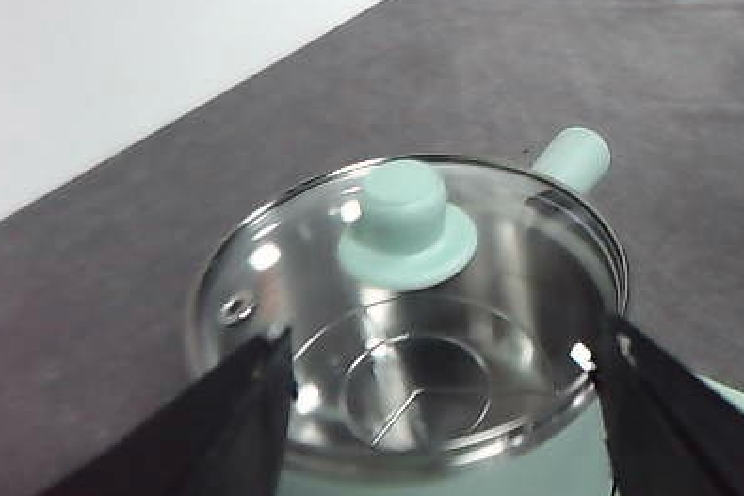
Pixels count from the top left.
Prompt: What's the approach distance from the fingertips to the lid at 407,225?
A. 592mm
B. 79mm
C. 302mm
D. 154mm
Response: D.

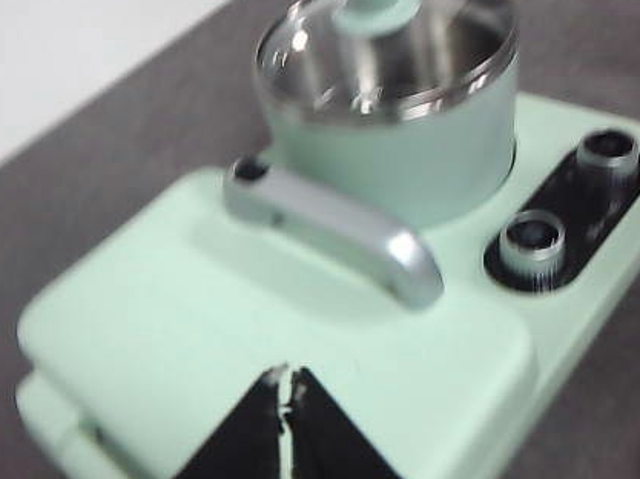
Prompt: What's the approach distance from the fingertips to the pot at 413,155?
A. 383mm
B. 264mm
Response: B.

